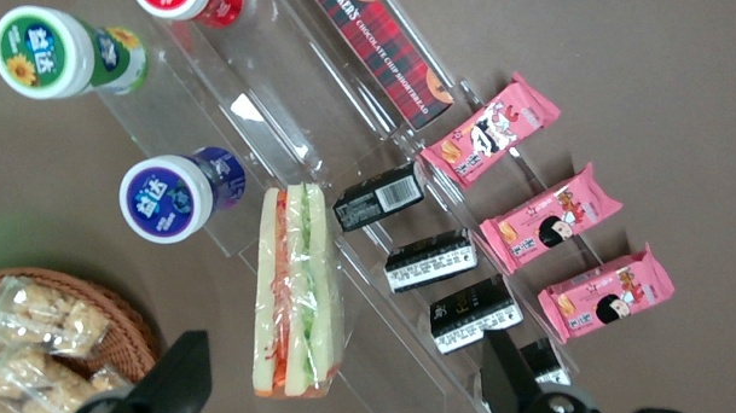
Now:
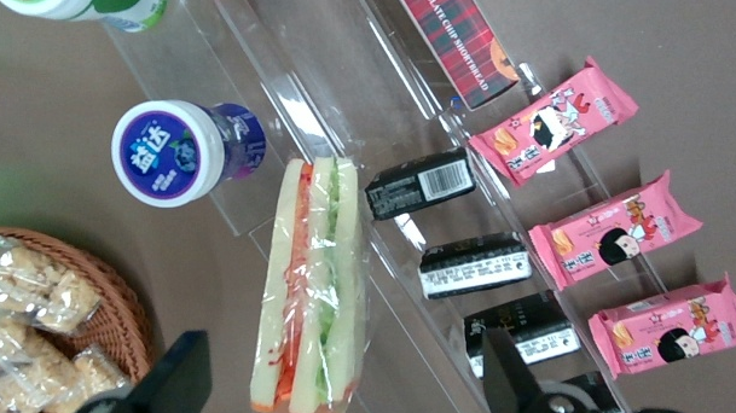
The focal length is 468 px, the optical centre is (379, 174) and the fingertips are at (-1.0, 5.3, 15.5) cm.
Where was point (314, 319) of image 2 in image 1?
[298, 320]
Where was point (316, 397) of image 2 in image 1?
[305, 380]
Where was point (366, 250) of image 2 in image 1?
[338, 258]
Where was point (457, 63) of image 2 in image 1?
[400, 93]
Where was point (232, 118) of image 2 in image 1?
[214, 161]
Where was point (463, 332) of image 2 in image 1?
[429, 317]
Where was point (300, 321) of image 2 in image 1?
[287, 323]
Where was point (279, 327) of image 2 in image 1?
[271, 329]
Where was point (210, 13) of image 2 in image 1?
[186, 69]
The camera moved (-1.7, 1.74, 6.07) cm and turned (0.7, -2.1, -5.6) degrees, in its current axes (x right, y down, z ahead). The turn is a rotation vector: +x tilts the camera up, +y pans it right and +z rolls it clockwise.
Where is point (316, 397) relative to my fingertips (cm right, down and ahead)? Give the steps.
In image 1: (305, 380)
Lens distortion: small
Without the rotation = (305, 380) rotated by (-0.7, 2.1, 5.6) degrees = (302, 378)
Parallax in y = 378 − 397 = -19 px
Pixels from centre = 378 − 174 = 204 px
Depth = (focal length × move down − pixels from centre × move ahead) ÷ parallax = (468 × 1.74 − 204 × 6.07) ÷ (-19) = (814.32 − 1238.28) ÷ (-19) = -423.96 ÷ (-19) = 22.3 cm
Right of the camera ≈ -3.1 cm
Down from the camera ≈ 10.8 cm
From the fingertips = (right, down, depth) − fingertips = (-3.1, 10.8, 22.3) − (-1.0, 5.3, 15.5) = (-2.1, 5.5, 6.8) cm
Would the fingertips close on that exact spot? no
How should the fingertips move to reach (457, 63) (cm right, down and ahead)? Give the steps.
In image 1: (400, 93)
Lens distortion: small
Without the rotation = (400, 93) rotated by (-0.7, 2.1, 5.6) degrees = (425, 102)
Parallax in y = 102 − 63 = 39 px
Pixels from centre = 102 − 174 = -72 px
Depth = (focal length × move down − pixels from centre × move ahead) ÷ parallax = (468 × 1.74 − (-72) × 6.07) ÷ 39 = (814.32 − (-437.04)) ÷ 39 = 1251.36 ÷ 39 = 32.1 cm
Right of the camera = (x − centre x) × depth ÷ focal length = (457 − 379) × 32.1 ÷ 468 = 5.4 cm
Down from the camera = (y − centre y) × depth ÷ focal length = (63 − 174) × 32.1 ÷ 468 = -7.6 cm
From the fingertips = (right, down, depth) − fingertips = (5.4, -7.6, 32.1) − (-1.0, 5.3, 15.5) = (6.4, -12.9, 16.6) cm
Would the fingertips close on that exact spot? no
